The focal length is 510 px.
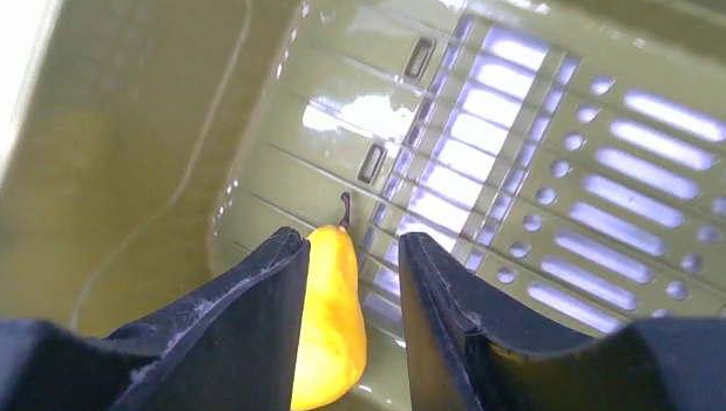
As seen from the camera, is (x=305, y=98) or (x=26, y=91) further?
(x=305, y=98)

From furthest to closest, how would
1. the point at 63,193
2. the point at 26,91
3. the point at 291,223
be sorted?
the point at 291,223 → the point at 63,193 → the point at 26,91

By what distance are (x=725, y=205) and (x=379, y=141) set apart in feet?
0.575

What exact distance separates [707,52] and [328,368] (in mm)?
234

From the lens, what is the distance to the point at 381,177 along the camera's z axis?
282mm

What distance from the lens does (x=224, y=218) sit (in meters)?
0.306

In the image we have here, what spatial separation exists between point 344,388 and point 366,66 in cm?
17.0

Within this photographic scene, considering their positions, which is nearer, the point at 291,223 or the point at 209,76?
the point at 209,76

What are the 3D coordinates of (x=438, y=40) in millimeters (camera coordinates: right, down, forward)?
(40, -89, 268)

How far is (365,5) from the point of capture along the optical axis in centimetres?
27.5

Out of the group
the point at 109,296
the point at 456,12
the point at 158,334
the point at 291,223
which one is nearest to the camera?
the point at 158,334

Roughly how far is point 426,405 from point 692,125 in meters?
0.224

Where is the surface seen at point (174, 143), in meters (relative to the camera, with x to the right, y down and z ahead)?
(-0.093, -0.031, 0.246)

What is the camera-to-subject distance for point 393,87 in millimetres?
276

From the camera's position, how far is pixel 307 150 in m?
0.290

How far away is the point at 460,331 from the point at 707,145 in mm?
234

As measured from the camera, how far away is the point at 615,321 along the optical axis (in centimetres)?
26.5

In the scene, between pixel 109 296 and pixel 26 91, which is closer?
pixel 26 91

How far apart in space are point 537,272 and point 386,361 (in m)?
0.098

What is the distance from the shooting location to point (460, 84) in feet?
0.879

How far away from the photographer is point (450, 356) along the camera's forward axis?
7.6 centimetres

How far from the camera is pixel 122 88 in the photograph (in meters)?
0.200

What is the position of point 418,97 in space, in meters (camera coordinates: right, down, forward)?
(0.030, -0.059, 0.273)
